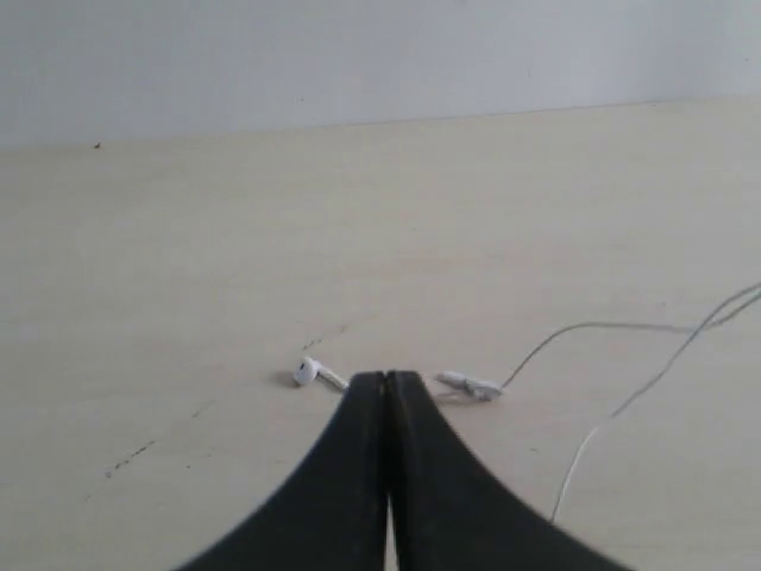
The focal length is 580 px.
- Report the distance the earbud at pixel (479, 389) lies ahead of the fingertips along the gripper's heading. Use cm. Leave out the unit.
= 19.3
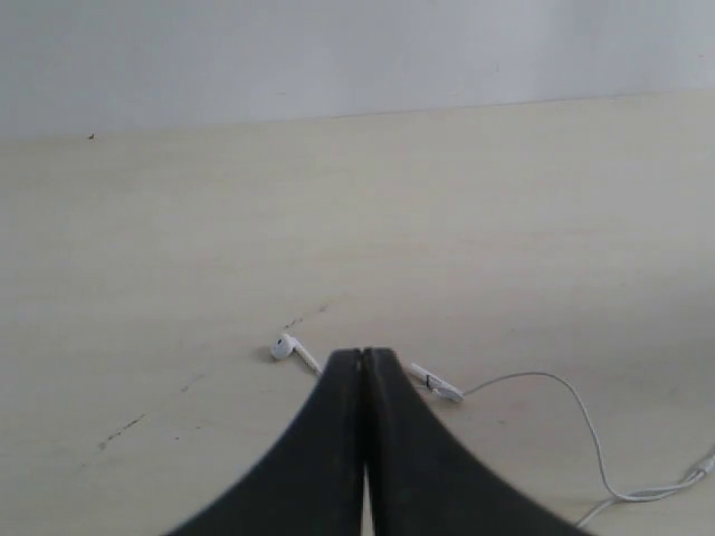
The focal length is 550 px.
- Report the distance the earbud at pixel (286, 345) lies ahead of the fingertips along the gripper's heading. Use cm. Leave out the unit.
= 21.3
